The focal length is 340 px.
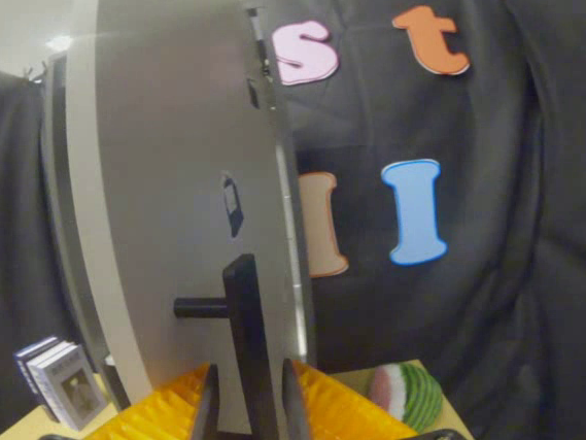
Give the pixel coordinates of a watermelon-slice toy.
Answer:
[408,395]

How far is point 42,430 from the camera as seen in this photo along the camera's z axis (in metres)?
0.551

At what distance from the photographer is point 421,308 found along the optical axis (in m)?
0.971

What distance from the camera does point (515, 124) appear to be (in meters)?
0.824

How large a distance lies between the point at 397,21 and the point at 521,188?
0.695 m

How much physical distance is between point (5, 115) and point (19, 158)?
20.5 centimetres

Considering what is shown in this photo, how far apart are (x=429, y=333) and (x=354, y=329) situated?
25.3 centimetres

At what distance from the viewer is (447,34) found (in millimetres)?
827

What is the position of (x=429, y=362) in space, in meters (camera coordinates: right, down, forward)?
(0.484, 0.543, 0.993)

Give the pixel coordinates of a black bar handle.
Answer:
(248,343)

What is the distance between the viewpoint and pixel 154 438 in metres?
0.077

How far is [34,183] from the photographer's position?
3.121 feet

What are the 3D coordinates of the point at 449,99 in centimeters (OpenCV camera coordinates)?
(47.4, -40.9, 87.0)

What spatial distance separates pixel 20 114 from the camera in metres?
0.904

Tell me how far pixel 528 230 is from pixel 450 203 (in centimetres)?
29.6

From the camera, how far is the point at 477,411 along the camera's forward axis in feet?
3.144
